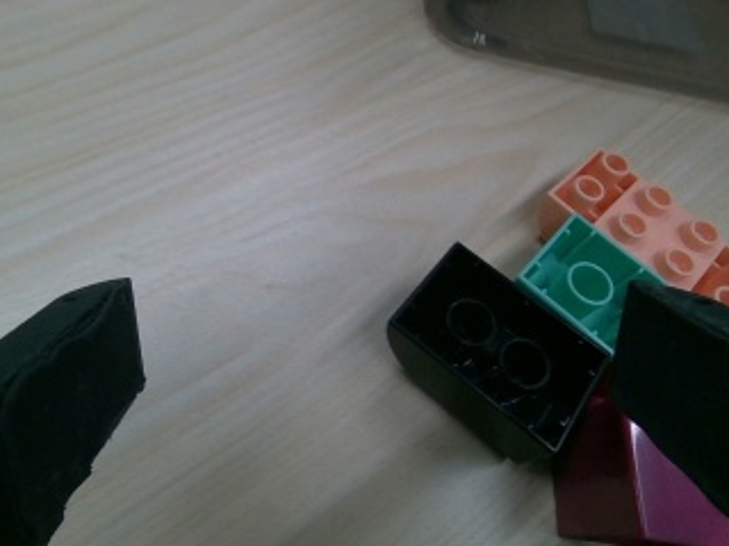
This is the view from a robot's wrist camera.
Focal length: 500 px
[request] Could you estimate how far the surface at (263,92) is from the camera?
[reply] 0.181 metres
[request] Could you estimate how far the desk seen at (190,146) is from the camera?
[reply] 0.164 metres
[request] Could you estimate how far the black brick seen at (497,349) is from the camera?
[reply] 0.126 metres
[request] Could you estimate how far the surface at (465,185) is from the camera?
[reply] 0.176 metres
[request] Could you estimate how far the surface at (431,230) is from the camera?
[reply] 0.165 metres
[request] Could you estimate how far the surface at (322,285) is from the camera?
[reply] 0.148 metres
